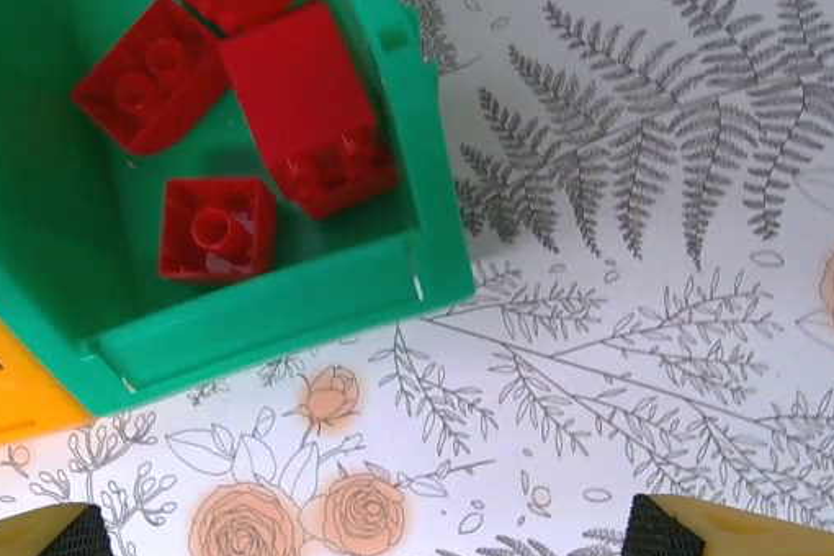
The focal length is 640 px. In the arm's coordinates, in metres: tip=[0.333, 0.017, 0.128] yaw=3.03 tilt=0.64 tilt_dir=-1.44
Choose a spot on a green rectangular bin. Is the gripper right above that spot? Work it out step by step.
Green rectangular bin: pixel (273, 322)
Spot straight below the gripper: (428, 457)
Error right in the picture ~ -0.040 m
Error up in the picture ~ 0.041 m
Picture right, in the arm's axes = (cos(yaw), sin(yaw)) = (cos(3.03), sin(3.03)) = (-0.994, 0.111)
Picture up, in the arm's axes = (-sin(yaw), cos(yaw)) = (-0.111, -0.994)
Move = error right * picture right + error up * picture up = -0.040 * (-0.994, 0.111) + 0.041 * (-0.111, -0.994) = (0.035, -0.045) m
Target = tip + move = (0.333, 0.017) + (0.035, -0.045) = (0.368, -0.028) m
Length of the move = sqrt(0.035**2 + (-0.045)**2) = 0.057 m
Lined up (within 0.02 m)? 0.057 >= 0.02, so no
